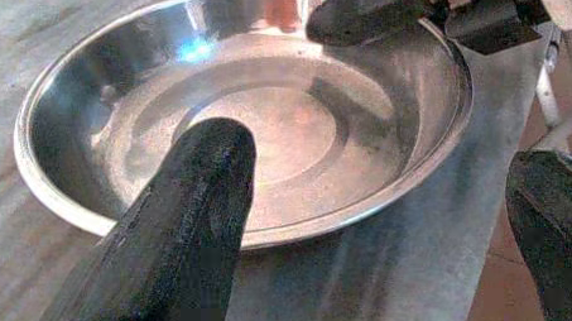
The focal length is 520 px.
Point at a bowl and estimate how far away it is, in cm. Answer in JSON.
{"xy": [166, 95], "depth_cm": 23.3}
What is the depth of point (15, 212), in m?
0.180
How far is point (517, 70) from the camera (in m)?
0.239
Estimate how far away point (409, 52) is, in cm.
22.8
